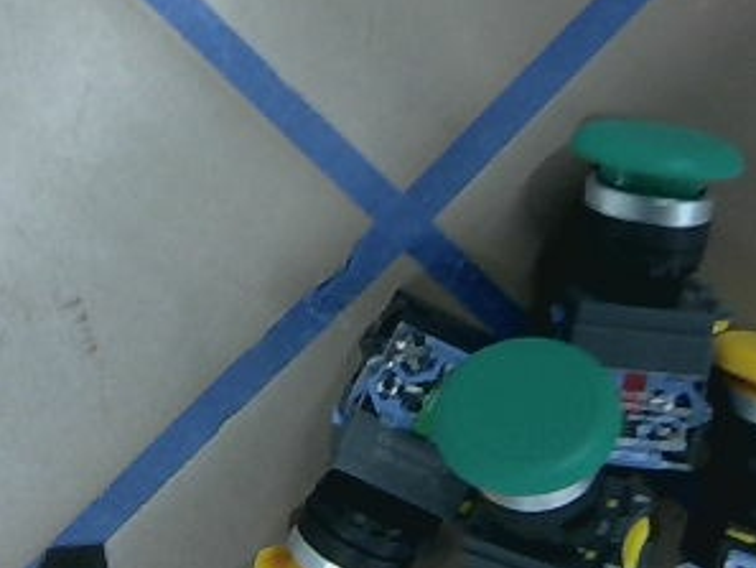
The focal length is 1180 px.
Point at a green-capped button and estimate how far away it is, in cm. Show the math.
Location: (642, 156)
Edges: (572, 149), (742, 170)
Apparent size = sqrt((742 - 572)^2 + (170 - 149)^2) = 171 px
True size: about 3.7 cm
Distance = focal length * true size / apparent size = 1180 * 3.7 / 171 = 25.5 cm
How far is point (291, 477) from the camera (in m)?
0.305
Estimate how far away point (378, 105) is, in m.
0.290
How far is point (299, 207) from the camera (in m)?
0.294
